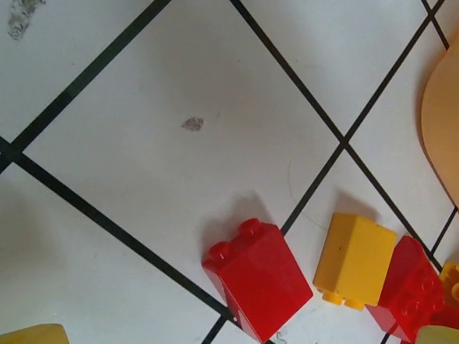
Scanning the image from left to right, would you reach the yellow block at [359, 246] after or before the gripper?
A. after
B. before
A.
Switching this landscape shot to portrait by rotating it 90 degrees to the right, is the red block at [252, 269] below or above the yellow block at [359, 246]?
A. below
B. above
B.
